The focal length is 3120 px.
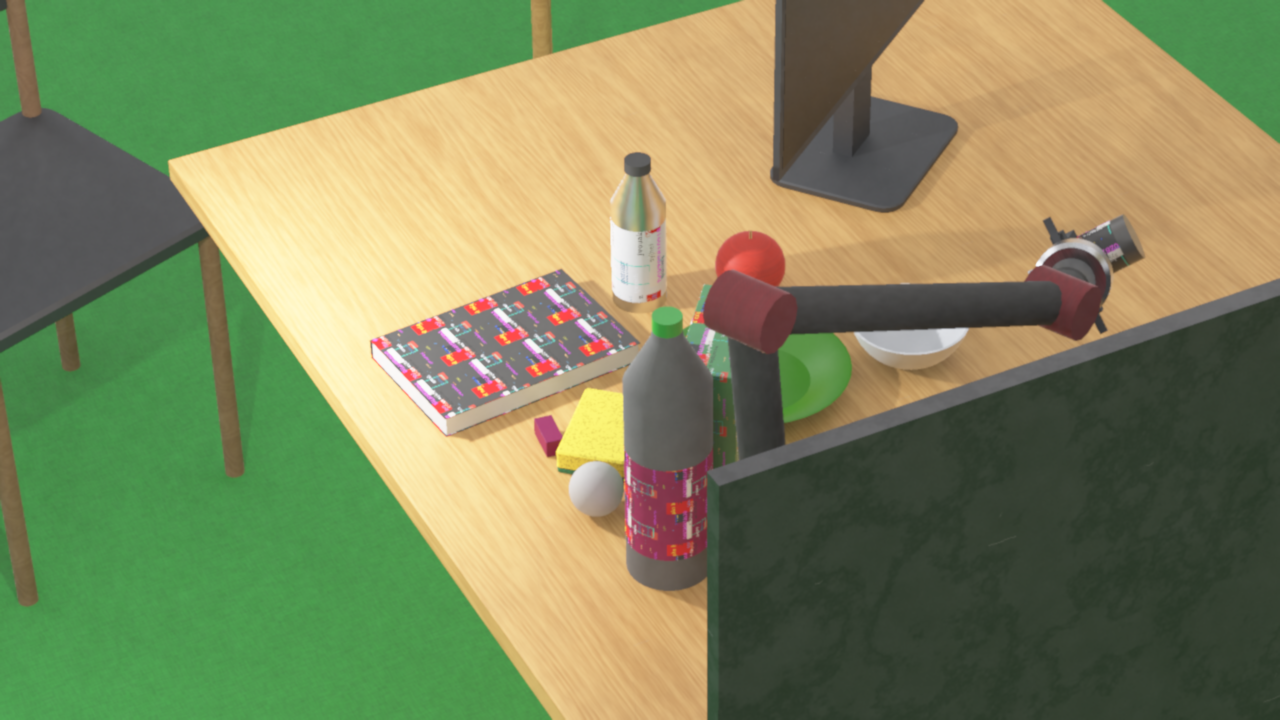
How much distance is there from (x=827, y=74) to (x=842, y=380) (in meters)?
0.388

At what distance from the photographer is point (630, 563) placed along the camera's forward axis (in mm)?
3141

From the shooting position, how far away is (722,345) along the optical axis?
310.7 centimetres

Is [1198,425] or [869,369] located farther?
[869,369]

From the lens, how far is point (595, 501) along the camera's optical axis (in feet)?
10.463

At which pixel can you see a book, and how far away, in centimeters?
(504, 351), 341.0 centimeters

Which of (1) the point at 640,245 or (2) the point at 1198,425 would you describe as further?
(1) the point at 640,245

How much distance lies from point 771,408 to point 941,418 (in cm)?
21.9

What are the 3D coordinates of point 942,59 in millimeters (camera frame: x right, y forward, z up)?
(380, 3924, 378)

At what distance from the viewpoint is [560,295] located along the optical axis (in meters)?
3.491

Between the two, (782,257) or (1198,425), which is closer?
(1198,425)

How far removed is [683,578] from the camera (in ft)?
10.248

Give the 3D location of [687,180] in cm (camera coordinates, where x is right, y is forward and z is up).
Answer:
(5.7, 371.5, 21.4)

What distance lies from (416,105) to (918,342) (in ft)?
2.527

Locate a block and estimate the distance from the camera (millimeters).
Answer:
(548,434), 3300 millimeters

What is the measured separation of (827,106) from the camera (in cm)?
357.3

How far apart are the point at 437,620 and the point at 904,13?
112.8 cm

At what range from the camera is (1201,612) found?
9.230 feet

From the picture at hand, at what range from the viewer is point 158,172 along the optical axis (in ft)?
14.329
